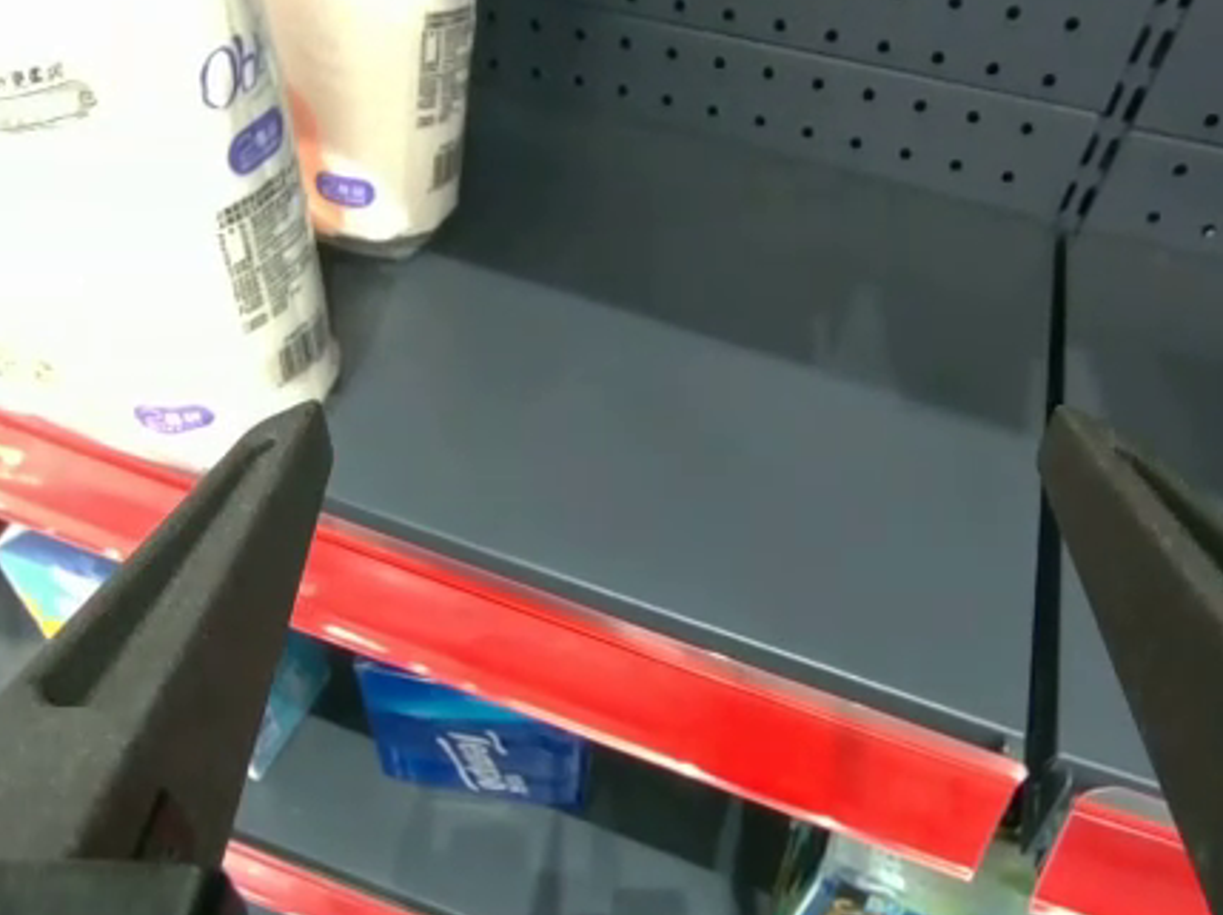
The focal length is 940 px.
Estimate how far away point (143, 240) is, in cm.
24.7
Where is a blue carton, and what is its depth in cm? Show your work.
Location: (457, 742)
Endpoints: (369, 715), (582, 779)
Size in the image = √((582 − 369)² + (779 − 715)²) = 222 px
Physical size ≈ 14.7 cm
Depth = focal length × physical size ÷ size in the image = 940 × 14.7 ÷ 222 = 62.2 cm
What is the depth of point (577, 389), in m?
0.357
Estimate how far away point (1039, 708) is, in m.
0.292
